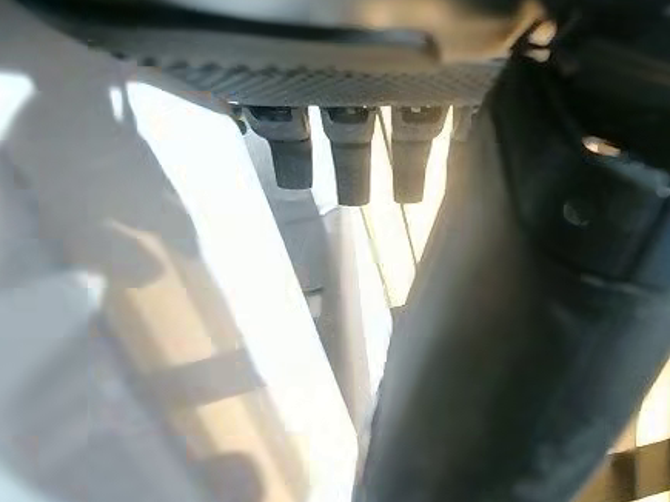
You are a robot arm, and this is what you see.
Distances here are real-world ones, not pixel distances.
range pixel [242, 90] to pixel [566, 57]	55 millimetres
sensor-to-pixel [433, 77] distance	68 millimetres
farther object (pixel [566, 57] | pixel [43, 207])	pixel [43, 207]
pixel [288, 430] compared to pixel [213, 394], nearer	pixel [213, 394]
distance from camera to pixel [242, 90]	84 millimetres
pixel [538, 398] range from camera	57 millimetres
